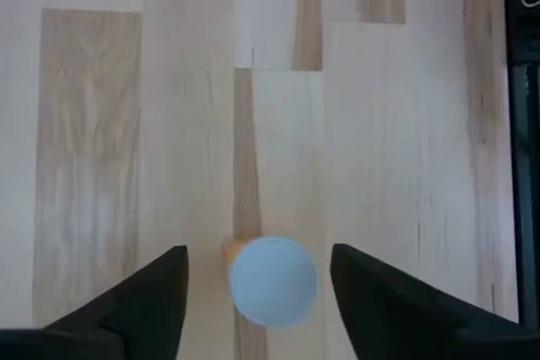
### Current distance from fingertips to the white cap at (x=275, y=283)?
0.3 in.

